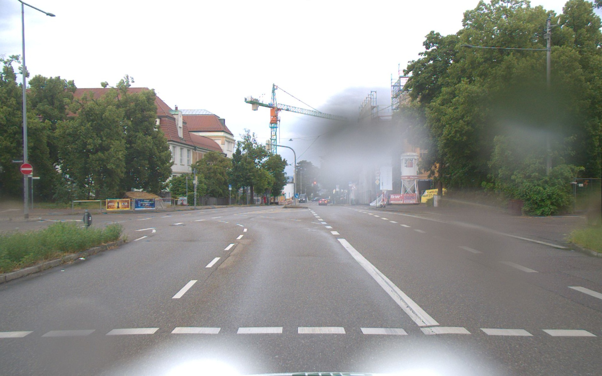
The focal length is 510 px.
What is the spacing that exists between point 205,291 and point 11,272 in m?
4.23

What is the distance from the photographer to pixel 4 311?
675cm

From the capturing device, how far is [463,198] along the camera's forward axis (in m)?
40.2

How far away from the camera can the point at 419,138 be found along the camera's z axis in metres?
42.4

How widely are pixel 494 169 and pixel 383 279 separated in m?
27.4

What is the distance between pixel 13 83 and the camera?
46.0 metres

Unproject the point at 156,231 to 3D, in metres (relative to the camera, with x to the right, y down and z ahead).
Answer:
(-5.81, 1.74, 19.72)

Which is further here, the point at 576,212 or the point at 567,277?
the point at 576,212

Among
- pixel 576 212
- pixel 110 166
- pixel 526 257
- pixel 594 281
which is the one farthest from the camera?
pixel 110 166

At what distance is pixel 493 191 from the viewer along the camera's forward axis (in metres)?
34.5

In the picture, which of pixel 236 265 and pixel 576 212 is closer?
pixel 236 265

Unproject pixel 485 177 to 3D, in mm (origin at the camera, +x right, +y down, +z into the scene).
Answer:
(13462, -530, 38012)

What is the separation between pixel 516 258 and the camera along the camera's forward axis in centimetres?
1190

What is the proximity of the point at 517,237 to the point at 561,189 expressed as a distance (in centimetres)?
1430

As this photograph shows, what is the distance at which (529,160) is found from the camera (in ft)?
99.4

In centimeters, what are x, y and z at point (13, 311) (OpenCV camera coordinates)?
(-391, 161, 678)

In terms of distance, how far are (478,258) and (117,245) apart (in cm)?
984

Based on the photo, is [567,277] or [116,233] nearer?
[567,277]

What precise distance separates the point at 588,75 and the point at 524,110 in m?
8.43

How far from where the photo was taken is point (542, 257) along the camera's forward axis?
12087mm

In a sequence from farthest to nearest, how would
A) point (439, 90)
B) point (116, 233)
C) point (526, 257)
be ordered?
1. point (439, 90)
2. point (116, 233)
3. point (526, 257)

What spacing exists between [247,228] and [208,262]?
9.83 metres

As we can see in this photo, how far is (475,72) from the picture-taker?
36.1m
